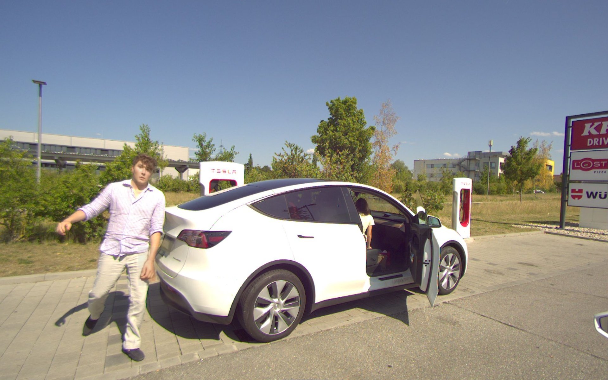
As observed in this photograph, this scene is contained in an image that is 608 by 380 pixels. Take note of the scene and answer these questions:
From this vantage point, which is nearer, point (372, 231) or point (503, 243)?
point (372, 231)

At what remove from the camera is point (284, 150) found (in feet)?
110

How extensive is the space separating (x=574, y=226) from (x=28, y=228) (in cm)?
1742

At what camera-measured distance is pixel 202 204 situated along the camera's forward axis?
304cm

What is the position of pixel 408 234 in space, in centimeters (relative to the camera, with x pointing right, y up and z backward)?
(132, -52, -405)

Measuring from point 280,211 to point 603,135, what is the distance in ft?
45.3

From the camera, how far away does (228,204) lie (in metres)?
3.15

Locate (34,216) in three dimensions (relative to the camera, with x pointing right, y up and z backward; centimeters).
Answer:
(-639, -54, -734)

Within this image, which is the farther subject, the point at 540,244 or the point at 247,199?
the point at 540,244

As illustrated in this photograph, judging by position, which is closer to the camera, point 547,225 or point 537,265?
point 537,265

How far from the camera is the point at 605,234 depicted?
10782 millimetres

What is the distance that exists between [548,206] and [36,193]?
26.2 metres

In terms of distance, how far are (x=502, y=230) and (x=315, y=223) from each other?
9.82 metres

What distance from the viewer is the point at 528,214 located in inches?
688

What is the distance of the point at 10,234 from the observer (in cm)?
617

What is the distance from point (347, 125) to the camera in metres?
13.9

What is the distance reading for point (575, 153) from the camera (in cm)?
1202

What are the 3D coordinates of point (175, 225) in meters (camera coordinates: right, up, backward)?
(-1.28, -0.32, -3.05)

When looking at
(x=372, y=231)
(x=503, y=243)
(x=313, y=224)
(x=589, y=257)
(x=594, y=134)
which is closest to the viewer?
(x=313, y=224)

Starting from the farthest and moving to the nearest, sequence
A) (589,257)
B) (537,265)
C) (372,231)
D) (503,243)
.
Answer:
(503,243) > (589,257) > (537,265) > (372,231)

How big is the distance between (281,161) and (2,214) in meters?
29.1

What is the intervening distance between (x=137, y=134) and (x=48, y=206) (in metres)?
21.5

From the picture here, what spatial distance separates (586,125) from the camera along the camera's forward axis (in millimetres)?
11778
